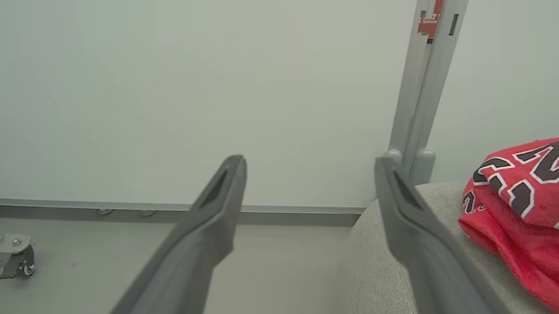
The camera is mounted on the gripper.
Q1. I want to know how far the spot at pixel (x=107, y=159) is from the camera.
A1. approx. 71.2 centimeters

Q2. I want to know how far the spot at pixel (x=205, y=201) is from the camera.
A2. approx. 9.2 centimeters

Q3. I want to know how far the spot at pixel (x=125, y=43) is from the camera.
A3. approx. 58.4 centimeters

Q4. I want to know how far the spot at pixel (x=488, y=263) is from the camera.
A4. approx. 26.5 centimeters

